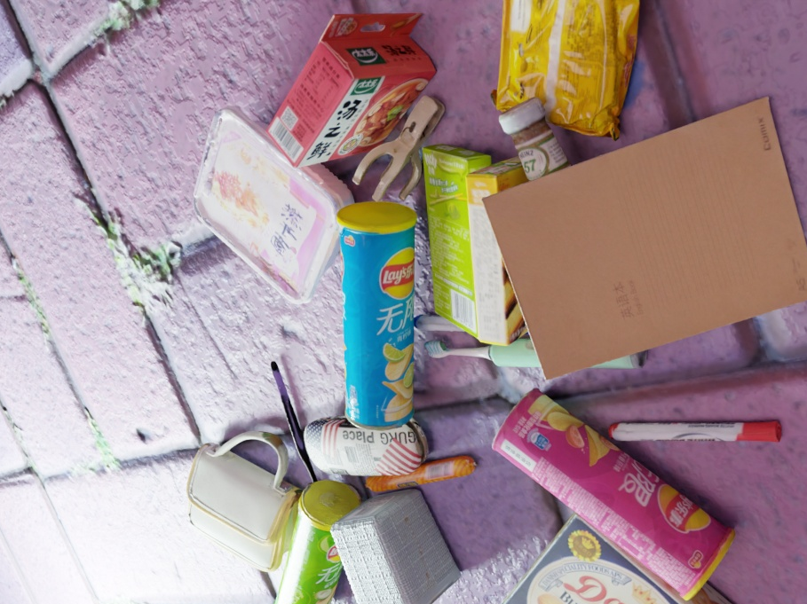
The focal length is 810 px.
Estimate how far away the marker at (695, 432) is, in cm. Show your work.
Edges: (607, 431), (782, 431)
True span parallel to the image plane ~ 14.5 cm
Span in the image = 782 - 607 = 175 px
Distance = focal length * true span / span in the image = 810 * 14.5 / 175 = 67.1 cm
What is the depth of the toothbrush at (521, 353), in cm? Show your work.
Edges: (427, 352), (646, 355)
True span parallel to the image plane ~ 19.7 cm
Span in the image = sqrt((646 - 427)**2 + (355 - 352)**2) = 219 px
Distance = focal length * true span / span in the image = 810 * 19.7 / 219 = 72.9 cm
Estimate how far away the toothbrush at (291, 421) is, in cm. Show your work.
Edges: (275, 362), (312, 481)
True span parallel to the image plane ~ 14.8 cm
Span in the image = sqrt((312 - 275)**2 + (481 - 362)**2) = 125 px
Distance = focal length * true span / span in the image = 810 * 14.8 / 125 = 95.9 cm
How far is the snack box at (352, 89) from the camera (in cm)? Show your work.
Edges: (402, 13), (313, 164)
True span parallel to the image plane ~ 14.6 cm
Span in the image = sqrt((402 - 313)**2 + (164 - 13)**2) = 175 px
Distance = focal length * true span / span in the image = 810 * 14.6 / 175 = 67.6 cm
